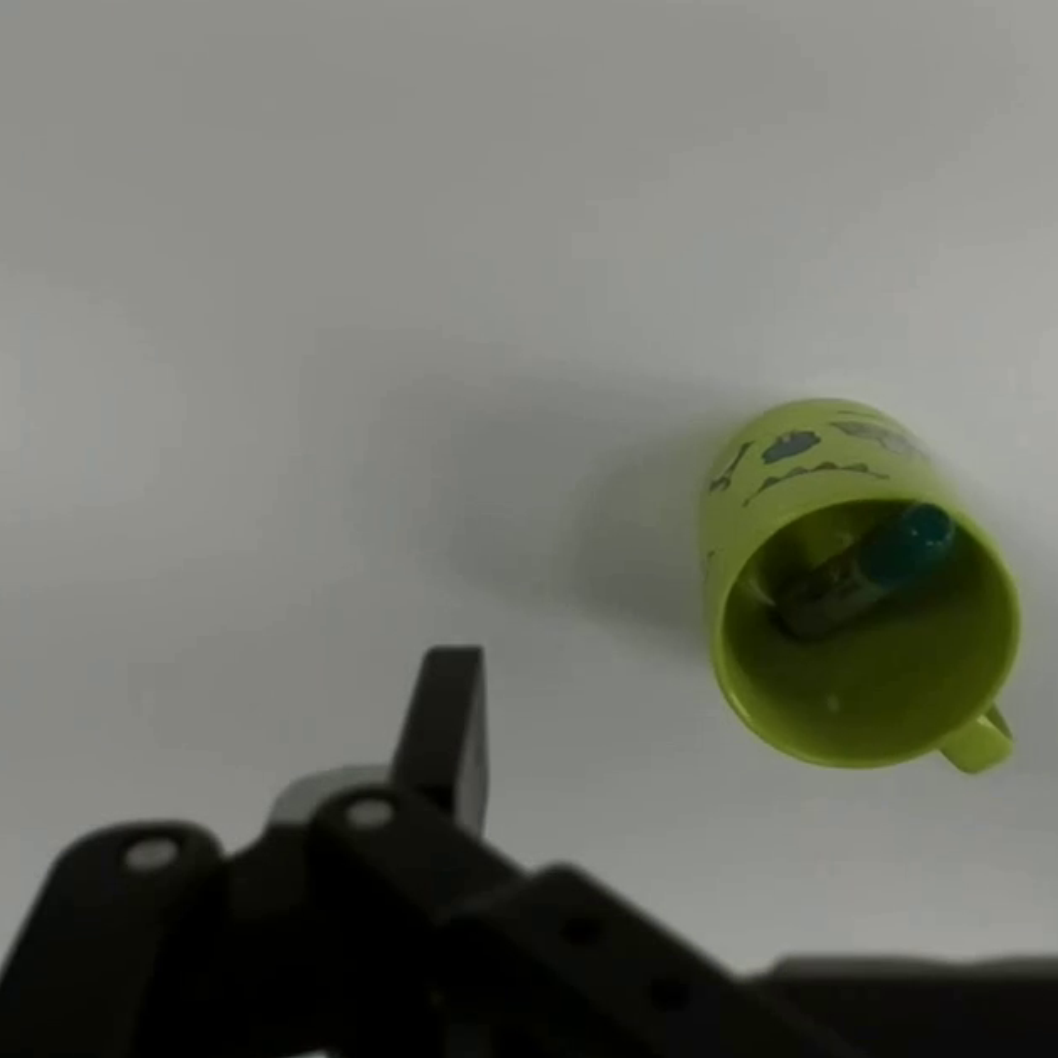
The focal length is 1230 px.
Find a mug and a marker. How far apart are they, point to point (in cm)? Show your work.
Mug: at (865, 698), depth: about 37.7 cm
Marker: at (902, 547), depth: about 32.2 cm
Offset in the image plane: about 4.6 cm
Depth offset = 37.7 - 32.2 = 5.5 cm
Straight-line distance = sqrt(offset in the image plane^2 + depth offset^2) = sqrt(4.6^2 + 5.5^2) = 7.2 cm
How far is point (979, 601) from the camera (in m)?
0.35
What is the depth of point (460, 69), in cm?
37.3
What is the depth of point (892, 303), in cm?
39.4
